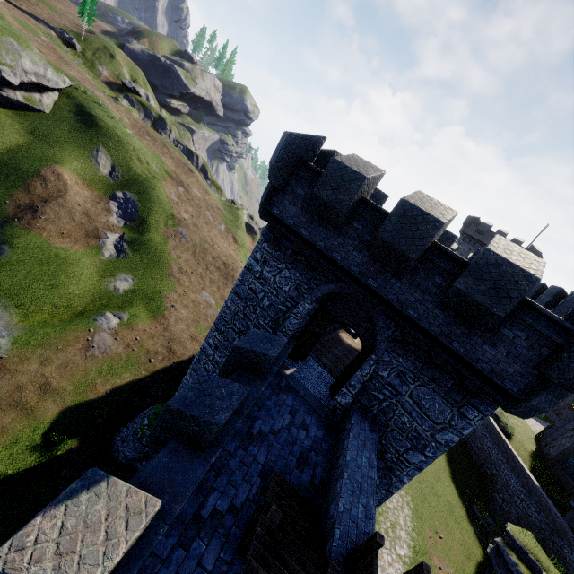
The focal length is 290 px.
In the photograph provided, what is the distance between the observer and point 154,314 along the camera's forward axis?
25000 mm

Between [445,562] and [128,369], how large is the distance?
25.1 m

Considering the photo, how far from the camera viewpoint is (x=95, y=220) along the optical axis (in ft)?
99.8

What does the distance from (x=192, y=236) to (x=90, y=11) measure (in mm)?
49067

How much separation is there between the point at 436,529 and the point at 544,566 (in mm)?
6262

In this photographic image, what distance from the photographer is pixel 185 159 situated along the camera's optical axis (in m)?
49.2

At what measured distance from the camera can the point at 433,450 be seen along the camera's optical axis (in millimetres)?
9070

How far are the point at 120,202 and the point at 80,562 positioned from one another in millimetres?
37175

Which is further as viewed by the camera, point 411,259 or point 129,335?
point 129,335

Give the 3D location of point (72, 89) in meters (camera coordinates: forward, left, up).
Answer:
(37.81, 28.30, 26.06)

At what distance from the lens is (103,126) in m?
35.7

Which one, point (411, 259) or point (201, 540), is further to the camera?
point (411, 259)

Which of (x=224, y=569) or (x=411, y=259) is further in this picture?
(x=411, y=259)

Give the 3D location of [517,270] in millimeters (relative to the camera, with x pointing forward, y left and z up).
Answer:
(6883, -5539, 398)

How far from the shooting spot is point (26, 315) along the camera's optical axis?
807 inches

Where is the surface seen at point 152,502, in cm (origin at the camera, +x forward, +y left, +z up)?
(412, 193, -310)

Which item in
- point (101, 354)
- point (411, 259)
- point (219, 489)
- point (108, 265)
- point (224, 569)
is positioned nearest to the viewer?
point (224, 569)

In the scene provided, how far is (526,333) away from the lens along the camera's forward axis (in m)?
7.29

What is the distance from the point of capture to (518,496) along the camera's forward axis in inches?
953

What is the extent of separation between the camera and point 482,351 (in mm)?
7785

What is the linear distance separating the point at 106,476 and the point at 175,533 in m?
2.33

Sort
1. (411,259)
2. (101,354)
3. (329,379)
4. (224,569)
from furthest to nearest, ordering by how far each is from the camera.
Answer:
1. (101,354)
2. (329,379)
3. (411,259)
4. (224,569)

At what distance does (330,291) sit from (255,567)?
24.8 ft
